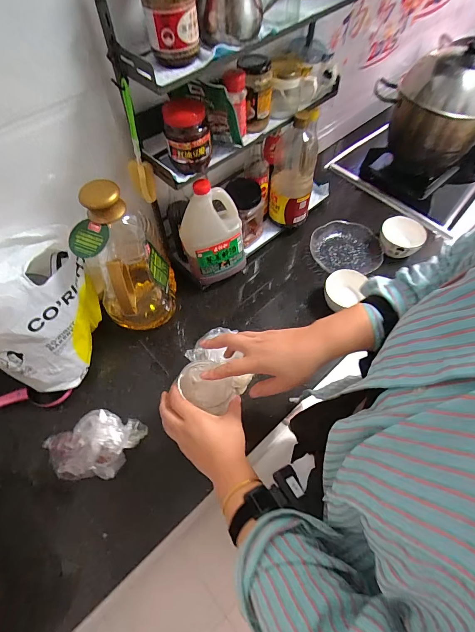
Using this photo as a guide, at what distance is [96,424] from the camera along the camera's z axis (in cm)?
53.8

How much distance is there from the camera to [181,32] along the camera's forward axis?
45.9 cm

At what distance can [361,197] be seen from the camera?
1.05 m

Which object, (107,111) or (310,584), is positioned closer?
(310,584)

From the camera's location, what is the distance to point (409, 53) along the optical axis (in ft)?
3.73

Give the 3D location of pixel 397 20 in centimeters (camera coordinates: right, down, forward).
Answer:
(47.8, -88.4, 98.1)

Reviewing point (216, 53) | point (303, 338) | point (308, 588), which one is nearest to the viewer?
point (308, 588)

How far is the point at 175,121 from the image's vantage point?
56.0cm

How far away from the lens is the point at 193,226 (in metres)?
0.71

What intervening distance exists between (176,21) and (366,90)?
908 millimetres

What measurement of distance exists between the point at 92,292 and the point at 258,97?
54.4 cm

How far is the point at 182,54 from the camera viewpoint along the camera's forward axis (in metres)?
0.49

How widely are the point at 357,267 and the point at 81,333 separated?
2.310 feet

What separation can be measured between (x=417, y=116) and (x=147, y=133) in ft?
2.35

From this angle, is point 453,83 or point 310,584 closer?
point 310,584

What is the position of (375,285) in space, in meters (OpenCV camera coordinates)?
(0.202, -0.045, 0.482)

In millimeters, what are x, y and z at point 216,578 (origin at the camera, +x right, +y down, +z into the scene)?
(-73, 918, 1147)

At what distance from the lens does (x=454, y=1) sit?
3.622ft

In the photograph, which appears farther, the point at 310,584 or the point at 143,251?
the point at 143,251

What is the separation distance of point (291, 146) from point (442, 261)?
51.7 centimetres

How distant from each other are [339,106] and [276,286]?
25.39 inches

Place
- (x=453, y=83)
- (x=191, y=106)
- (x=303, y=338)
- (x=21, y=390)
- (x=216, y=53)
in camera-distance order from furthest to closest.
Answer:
(x=453, y=83) → (x=21, y=390) → (x=191, y=106) → (x=216, y=53) → (x=303, y=338)

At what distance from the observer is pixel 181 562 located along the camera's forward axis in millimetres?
1141
